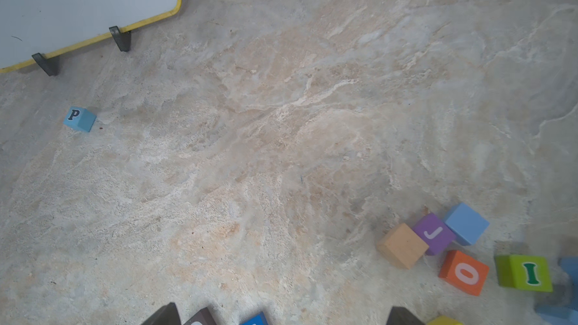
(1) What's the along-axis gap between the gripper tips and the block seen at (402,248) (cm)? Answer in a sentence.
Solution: The along-axis distance from the fingertips to the block seen at (402,248) works out to 10.4 cm.
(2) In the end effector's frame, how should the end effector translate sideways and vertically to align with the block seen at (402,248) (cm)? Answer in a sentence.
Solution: Move the gripper 11.6 cm to the right and 5.2 cm down.
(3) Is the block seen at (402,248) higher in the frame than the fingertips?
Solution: Yes.
